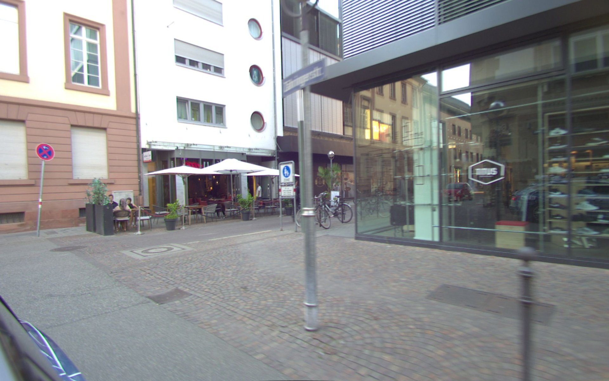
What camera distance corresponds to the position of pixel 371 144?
29.9 m

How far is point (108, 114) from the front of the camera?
1385 centimetres

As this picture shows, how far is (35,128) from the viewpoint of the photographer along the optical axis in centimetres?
1207

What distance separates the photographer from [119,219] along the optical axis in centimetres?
1123

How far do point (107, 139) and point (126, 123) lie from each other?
1.10 meters

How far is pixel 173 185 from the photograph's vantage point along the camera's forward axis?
16649mm

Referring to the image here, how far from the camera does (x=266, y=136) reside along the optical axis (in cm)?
2047

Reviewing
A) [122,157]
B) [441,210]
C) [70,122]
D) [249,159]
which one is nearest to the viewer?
[441,210]

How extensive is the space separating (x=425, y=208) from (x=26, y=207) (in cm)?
1391

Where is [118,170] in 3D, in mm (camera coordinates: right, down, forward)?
(-8127, -800, 14149)

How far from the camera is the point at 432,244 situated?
21.8 feet

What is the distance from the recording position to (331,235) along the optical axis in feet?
28.8

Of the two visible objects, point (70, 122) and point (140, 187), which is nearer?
point (70, 122)

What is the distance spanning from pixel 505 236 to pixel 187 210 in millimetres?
12554

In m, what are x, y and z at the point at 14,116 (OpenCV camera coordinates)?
(-10.49, -2.59, 11.64)

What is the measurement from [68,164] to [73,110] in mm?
2158

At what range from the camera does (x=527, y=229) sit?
5.64 m

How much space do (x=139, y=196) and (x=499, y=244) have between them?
14229 millimetres

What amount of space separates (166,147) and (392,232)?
12057 mm

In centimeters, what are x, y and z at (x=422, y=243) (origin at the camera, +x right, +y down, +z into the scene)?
(263, 114, 681)

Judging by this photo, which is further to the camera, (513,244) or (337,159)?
(337,159)

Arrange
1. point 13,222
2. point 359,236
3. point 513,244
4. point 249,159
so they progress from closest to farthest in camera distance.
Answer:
point 513,244 → point 359,236 → point 13,222 → point 249,159
